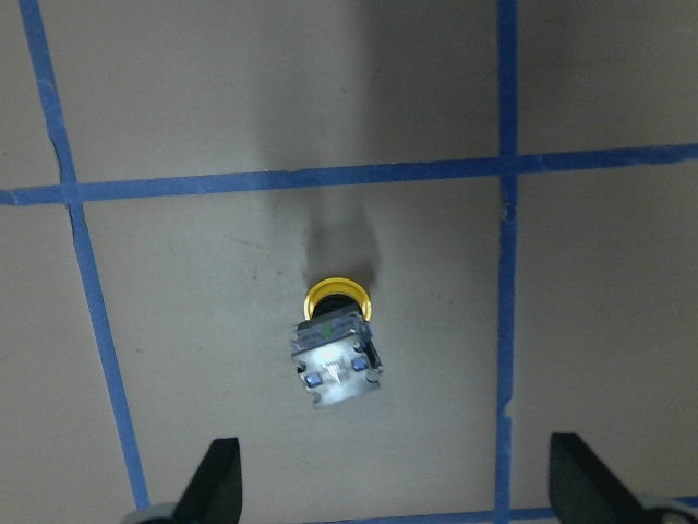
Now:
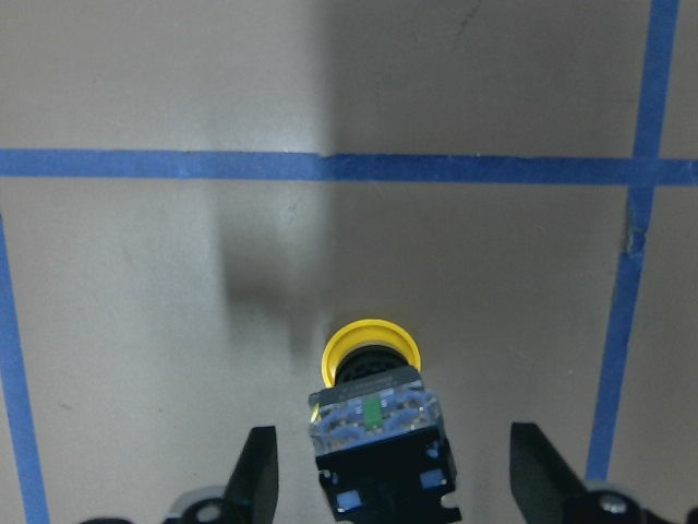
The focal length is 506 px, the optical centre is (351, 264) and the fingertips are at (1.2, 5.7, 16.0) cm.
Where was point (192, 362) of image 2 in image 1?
[219, 315]
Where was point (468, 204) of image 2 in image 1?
[391, 196]
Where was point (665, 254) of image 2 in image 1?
[531, 220]
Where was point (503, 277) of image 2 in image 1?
[421, 243]
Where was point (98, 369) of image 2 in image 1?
[158, 323]
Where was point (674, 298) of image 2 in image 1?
[541, 249]
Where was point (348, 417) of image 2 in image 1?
[313, 334]
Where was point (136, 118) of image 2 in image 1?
[168, 157]
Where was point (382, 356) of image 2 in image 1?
[338, 300]
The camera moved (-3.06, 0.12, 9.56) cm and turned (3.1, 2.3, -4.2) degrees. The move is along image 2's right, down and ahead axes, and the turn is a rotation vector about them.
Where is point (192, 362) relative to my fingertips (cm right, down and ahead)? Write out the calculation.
In image 1: (219, 315)
Lens distortion: small
Corrected for the turn = (219, 315) rotated by (-3.1, -2.3, 4.2) degrees = (192, 333)
Disparity in y = 333 - 362 = -29 px
Pixels from centre = 333 - 264 = 69 px
Depth = (focal length * move down - pixels from centre * move ahead) / disparity = (506 * 0.12 - 69 * 9.56) / (-29) = (60.72 - 659.64) / (-29) = -598.92 / (-29) = 20.7 cm
Right of the camera = (x - centre x) * depth / focal length = (192 - 351) * 20.7 / 506 = -6.5 cm
Down from the camera = (y - centre y) * depth / focal length = (362 - 264) * 20.7 / 506 = 4.0 cm
From the fingertips = (right, down, depth) - fingertips = (-6.5, 4.0, 20.7) - (1.2, 5.7, 16.0) = (-7.7, -1.7, 4.7) cm
Would closing now pinch that exact spot? no
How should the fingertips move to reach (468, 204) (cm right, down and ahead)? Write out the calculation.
In image 1: (391, 196)
Lens distortion: small
Corrected for the turn = (391, 196) rotated by (-3.1, -2.3, 4.2) degrees = (374, 226)
Disparity in x = 374 - 468 = -94 px
Pixels from centre = 374 - 351 = 23 px
Depth = (focal length * move right - pixels from centre * move ahead) / disparity = (506 * (-3.06) - 23 * 9.56) / (-94) = (-1548.36 - 219.88) / (-94) = -1768.24 / (-94) = 18.8 cm
Right of the camera = (x - centre x) * depth / focal length = (468 - 351) * 18.8 / 506 = 4.3 cm
Down from the camera = (y - centre y) * depth / focal length = (204 - 264) * 18.8 / 506 = -2.2 cm
From the fingertips = (right, down, depth) - fingertips = (4.3, -2.2, 18.8) - (1.2, 5.7, 16.0) = (3.1, -7.9, 2.8) cm
Would closing now pinch that exact spot? no
